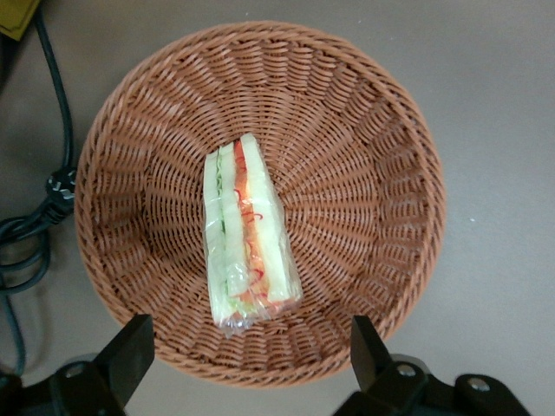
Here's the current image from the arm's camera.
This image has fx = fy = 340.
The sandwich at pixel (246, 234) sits 0.22 m from the camera.
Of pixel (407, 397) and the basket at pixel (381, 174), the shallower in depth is pixel (407, 397).
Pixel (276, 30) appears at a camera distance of 0.25 m.
